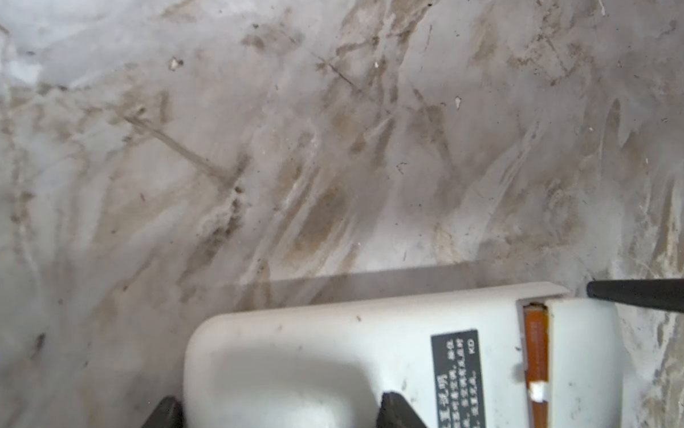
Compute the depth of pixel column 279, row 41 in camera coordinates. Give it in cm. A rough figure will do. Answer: 12 cm.
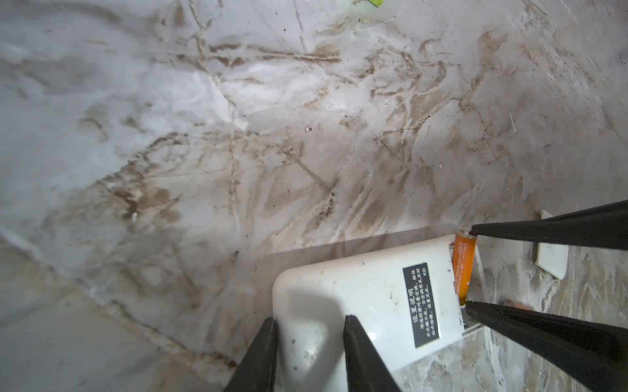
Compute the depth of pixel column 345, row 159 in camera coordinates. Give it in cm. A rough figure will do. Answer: 13 cm.
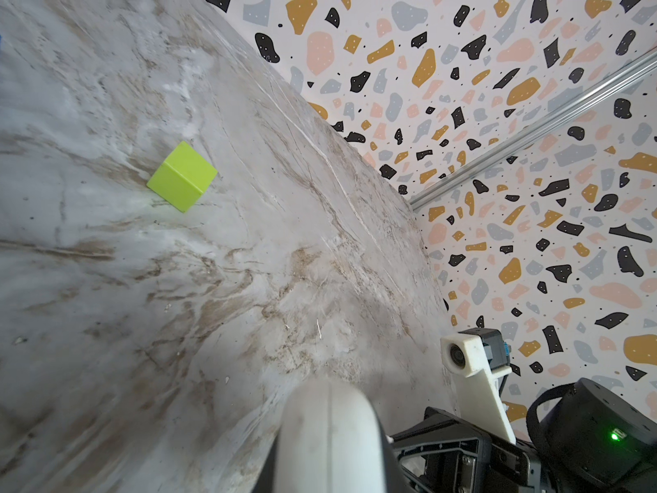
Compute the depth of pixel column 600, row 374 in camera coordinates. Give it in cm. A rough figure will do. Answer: 54 cm.
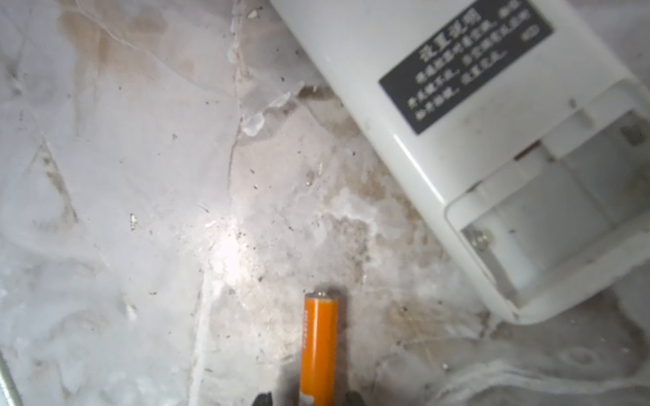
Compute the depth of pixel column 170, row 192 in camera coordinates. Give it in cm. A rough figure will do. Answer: 11 cm.
